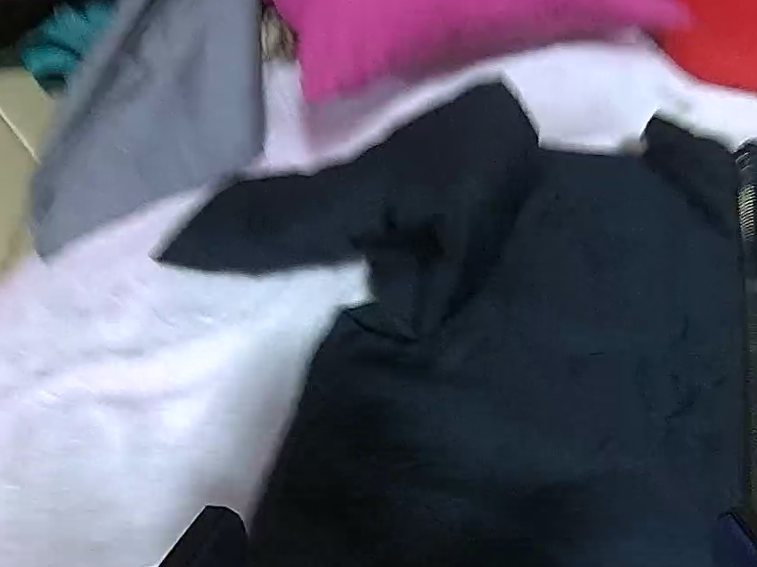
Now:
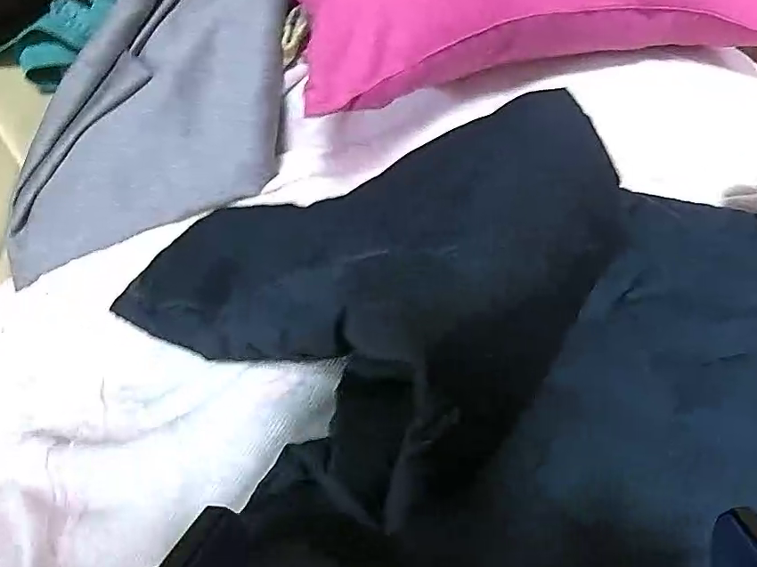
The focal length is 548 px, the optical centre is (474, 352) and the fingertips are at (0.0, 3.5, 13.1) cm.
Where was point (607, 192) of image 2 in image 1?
[531, 142]
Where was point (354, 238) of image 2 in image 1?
[352, 190]
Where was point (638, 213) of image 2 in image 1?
[552, 159]
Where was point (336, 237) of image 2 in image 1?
[339, 190]
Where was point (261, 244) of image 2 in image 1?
[279, 199]
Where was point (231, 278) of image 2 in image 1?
[264, 221]
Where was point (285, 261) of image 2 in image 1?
[302, 209]
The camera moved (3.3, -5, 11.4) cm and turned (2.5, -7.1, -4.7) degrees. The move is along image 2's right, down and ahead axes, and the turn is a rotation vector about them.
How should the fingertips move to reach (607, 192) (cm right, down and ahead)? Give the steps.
Match in image 1: (531, 142)
Lens distortion: too large to triangulate
Estimated depth ≈ 21.1 cm
Right of the camera ≈ 5.4 cm
Down from the camera ≈ -6.5 cm
Offset = (right, down, depth) - fingertips = (5.4, -6.5, 21.1) - (0.0, 3.5, 13.1) = (5.4, -10.0, 8.0) cm
Between the fingers? no
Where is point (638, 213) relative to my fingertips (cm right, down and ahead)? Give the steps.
Match in image 1: (552, 159)
Lens distortion: too large to triangulate
Estimated depth ≈ 27.8 cm
Right of the camera ≈ 8.8 cm
Down from the camera ≈ -7.5 cm
Offset = (right, down, depth) - fingertips = (8.8, -7.5, 27.8) - (0.0, 3.5, 13.1) = (8.8, -11.0, 14.7) cm
Between the fingers? no
